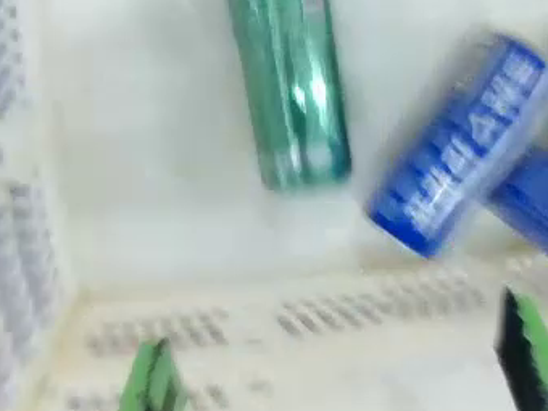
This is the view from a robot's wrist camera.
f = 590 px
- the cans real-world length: 13 cm
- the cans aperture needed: 6 cm
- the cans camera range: 31 cm
